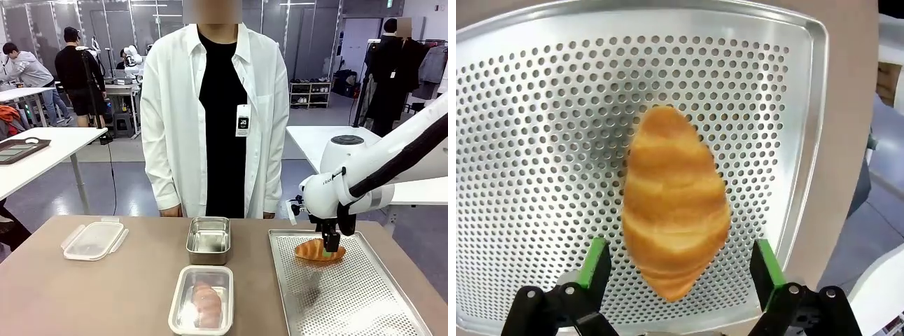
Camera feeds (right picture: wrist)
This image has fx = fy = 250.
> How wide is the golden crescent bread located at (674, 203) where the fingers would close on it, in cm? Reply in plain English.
6.4 cm, roughly.
